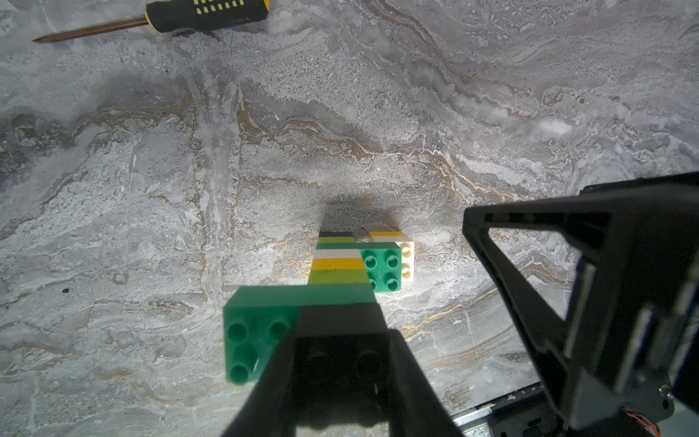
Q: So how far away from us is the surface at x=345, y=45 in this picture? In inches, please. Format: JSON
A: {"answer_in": 8.0}
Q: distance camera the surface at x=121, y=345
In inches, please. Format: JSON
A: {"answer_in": 9.0}
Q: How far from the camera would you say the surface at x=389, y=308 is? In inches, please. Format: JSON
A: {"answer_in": 9.4}
